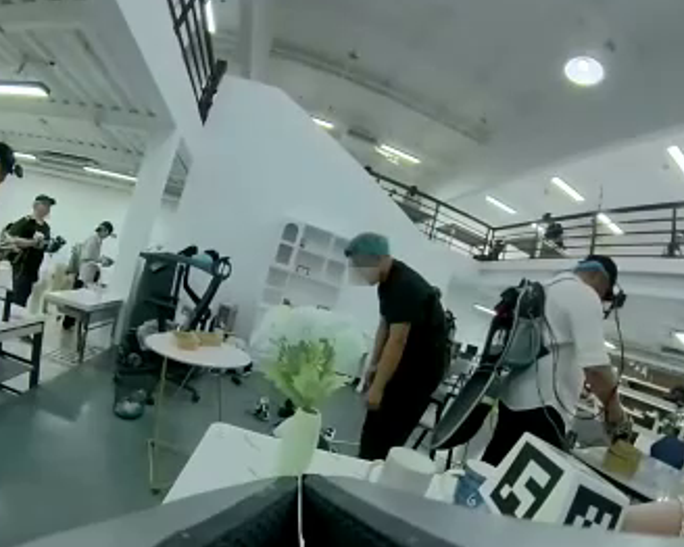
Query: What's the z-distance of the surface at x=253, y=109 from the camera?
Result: The surface at x=253, y=109 sits about 12.8 feet away.
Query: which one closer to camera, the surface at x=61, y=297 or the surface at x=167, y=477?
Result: Closer: the surface at x=167, y=477
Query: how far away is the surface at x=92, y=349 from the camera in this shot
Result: Somewhere near 7.8 feet.
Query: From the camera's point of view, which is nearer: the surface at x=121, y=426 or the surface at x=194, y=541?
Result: The surface at x=194, y=541 is nearer.
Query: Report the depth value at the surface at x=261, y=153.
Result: 12.8 feet from the camera.
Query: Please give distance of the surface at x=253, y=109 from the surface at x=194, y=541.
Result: It's about 15.0 feet.
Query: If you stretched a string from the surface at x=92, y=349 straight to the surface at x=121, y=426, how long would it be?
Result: That's roughly 4.8 feet.
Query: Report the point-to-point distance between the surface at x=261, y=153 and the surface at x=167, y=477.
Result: The distance is about 12.2 feet.
